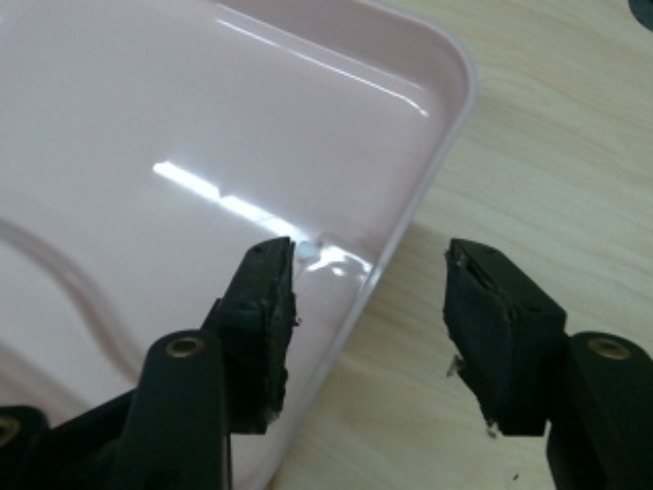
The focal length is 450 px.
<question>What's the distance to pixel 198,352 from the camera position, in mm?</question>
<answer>70 mm</answer>
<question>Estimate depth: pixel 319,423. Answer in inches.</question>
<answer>8.5 in</answer>
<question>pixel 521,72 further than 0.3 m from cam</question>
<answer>nope</answer>
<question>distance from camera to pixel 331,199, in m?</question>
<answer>0.239 m</answer>
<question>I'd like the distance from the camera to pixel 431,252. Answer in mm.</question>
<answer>223 mm</answer>
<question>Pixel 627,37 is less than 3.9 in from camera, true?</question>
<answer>nope</answer>
